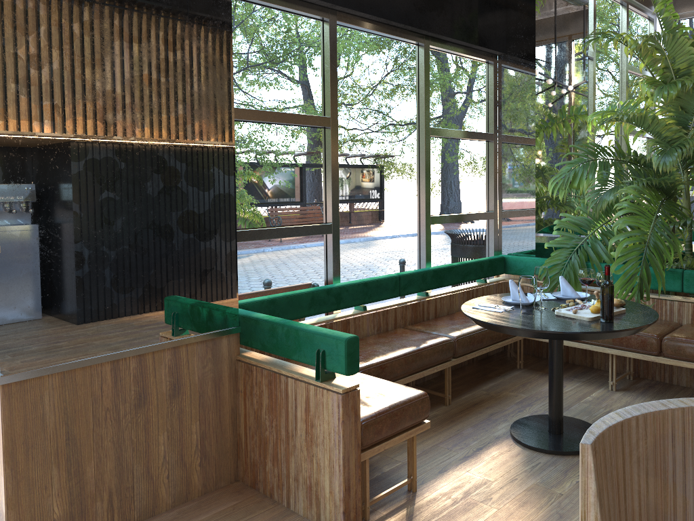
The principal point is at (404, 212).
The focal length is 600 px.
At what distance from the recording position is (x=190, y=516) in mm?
2706

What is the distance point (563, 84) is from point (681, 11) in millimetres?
3912

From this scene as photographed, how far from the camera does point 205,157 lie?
9.38ft

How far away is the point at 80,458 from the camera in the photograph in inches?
97.3

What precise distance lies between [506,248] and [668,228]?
1.42m

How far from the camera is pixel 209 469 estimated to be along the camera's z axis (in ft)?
9.56

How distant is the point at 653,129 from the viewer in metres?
4.93

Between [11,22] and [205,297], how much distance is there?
138cm

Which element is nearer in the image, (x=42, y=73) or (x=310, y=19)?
(x=42, y=73)

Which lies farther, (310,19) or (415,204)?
(415,204)

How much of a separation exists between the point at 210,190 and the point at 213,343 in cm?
74

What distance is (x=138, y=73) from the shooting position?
2613 millimetres

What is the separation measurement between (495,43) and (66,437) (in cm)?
424

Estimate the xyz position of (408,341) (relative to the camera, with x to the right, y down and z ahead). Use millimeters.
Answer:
(27, 830, 3869)

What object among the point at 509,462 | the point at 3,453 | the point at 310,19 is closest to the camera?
the point at 3,453

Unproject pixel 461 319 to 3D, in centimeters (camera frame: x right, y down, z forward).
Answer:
(43, 80, 449)

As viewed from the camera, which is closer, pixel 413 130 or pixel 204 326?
pixel 204 326

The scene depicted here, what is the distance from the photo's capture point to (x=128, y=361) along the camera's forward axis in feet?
8.56

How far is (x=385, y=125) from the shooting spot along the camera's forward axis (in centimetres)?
442

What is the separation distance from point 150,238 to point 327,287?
1328mm

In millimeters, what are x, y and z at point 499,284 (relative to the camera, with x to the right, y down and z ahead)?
(829, 631, 5257)

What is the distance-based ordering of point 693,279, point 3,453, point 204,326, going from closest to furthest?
point 3,453 < point 204,326 < point 693,279

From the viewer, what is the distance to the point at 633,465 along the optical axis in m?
0.93
